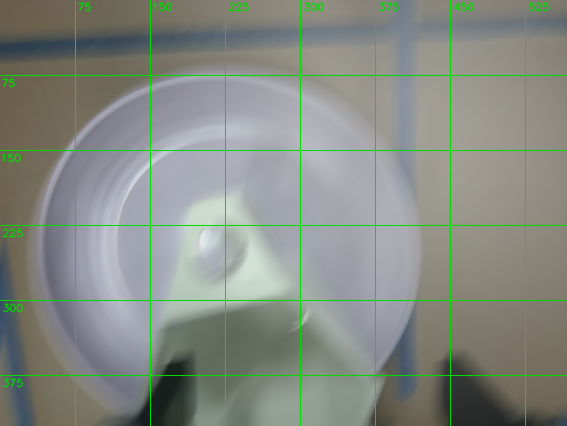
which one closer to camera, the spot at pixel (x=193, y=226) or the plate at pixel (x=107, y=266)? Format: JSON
{"result": "spot at pixel (x=193, y=226)"}

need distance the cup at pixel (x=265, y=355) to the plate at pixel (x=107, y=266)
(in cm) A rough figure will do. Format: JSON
{"result_cm": 10}

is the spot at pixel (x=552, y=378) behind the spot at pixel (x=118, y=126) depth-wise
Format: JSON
{"result": true}

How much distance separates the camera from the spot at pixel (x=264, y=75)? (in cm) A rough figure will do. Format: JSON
{"result_cm": 20}

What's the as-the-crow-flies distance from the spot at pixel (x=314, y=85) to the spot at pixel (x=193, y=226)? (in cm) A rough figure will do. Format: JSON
{"result_cm": 12}

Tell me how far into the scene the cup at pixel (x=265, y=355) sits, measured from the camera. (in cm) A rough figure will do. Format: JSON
{"result_cm": 22}

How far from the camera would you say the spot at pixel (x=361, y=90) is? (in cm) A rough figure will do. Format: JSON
{"result_cm": 22}

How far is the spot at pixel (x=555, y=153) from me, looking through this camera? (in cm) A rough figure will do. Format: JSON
{"result_cm": 23}

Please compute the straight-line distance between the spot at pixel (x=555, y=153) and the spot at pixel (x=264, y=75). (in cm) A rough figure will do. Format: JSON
{"result_cm": 17}

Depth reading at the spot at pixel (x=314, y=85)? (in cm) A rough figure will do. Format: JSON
{"result_cm": 22}

